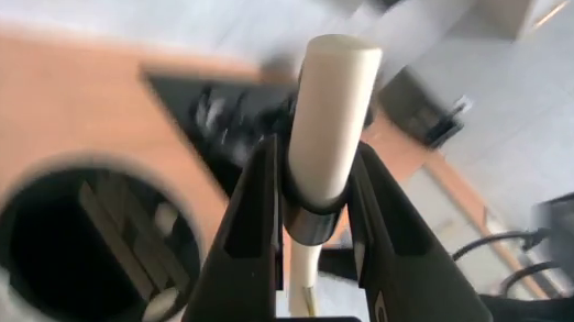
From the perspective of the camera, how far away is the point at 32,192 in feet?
0.73

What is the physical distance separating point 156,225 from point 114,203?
35mm

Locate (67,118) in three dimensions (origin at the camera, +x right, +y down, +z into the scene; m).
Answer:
(-0.319, -0.062, 0.512)

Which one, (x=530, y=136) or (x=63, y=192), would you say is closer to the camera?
(x=63, y=192)

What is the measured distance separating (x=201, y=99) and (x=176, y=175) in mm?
212

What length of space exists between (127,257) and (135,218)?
3.4 cm

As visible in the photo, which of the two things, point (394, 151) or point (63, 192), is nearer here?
point (63, 192)

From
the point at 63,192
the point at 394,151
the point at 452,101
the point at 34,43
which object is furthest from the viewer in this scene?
the point at 452,101

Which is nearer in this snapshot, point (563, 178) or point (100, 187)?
point (100, 187)

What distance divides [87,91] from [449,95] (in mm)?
1602

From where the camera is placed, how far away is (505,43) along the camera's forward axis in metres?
1.61

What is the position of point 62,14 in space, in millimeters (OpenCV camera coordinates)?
(-357, -232, 560)

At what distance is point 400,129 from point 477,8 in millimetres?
679

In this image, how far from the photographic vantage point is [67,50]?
1.887ft

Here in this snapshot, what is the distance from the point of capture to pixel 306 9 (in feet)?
2.98

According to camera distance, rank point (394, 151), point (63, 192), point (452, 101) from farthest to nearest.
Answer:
point (452, 101)
point (394, 151)
point (63, 192)

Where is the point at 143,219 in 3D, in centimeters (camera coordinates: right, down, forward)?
(-11.1, 4.5, 27.4)

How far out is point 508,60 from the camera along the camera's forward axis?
159.0cm

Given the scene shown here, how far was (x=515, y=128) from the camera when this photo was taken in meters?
1.58

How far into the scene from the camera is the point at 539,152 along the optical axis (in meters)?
1.54

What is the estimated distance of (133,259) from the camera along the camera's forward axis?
24.8 centimetres

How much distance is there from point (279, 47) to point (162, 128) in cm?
48.1

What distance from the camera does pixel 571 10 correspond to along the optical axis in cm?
141.5
